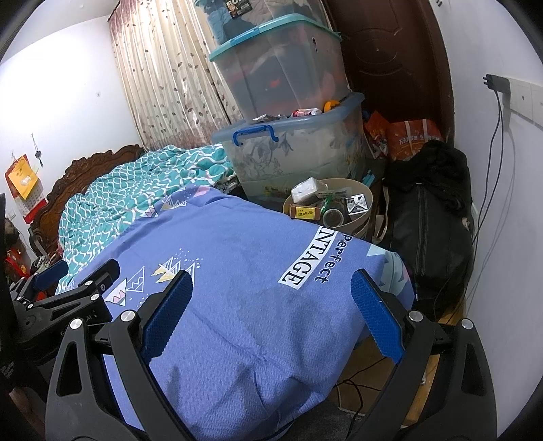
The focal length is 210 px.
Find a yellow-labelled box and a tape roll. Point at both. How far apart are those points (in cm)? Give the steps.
Yellow-labelled box: at (303, 212), depth: about 40.2 cm
Tape roll: at (334, 217), depth: about 40.2 cm
Offset across the image: about 6.2 cm
Depth offset = 40.2 - 40.2 = 0.0 cm
Total distance = sqrt(offset across the image^2 + depth offset^2) = sqrt(6.2^2 + 0.0^2) = 6.2 cm
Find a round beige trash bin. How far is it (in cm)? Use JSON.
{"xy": [364, 199], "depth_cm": 41.8}
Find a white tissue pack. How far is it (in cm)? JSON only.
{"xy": [309, 187], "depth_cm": 43.7}
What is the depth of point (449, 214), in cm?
54.8
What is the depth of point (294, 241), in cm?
36.4
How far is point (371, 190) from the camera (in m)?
0.825
